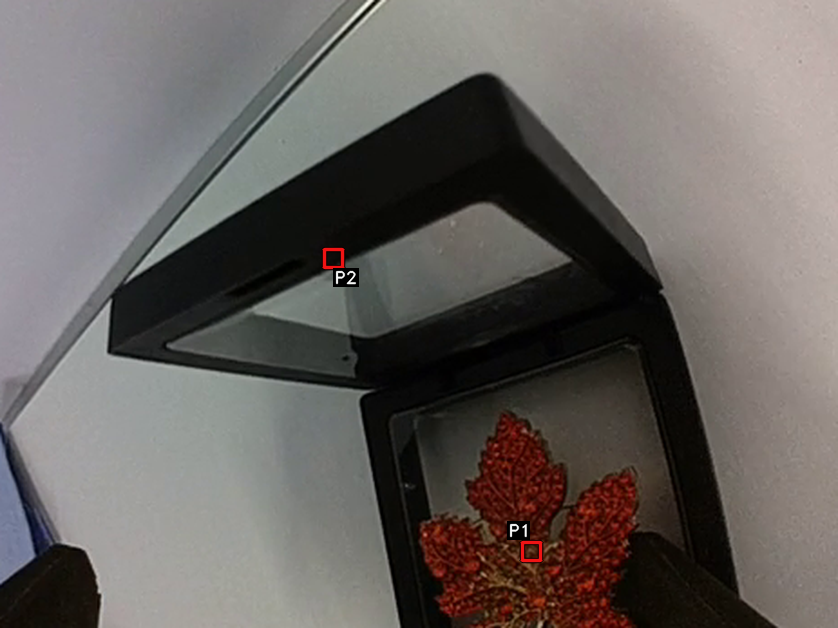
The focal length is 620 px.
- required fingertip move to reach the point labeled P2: left by 0.2 centimetres; up by 5.8 centimetres; forward by 0.4 centimetres
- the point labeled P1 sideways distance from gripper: right by 3.3 centimetres
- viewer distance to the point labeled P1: 10.5 centimetres
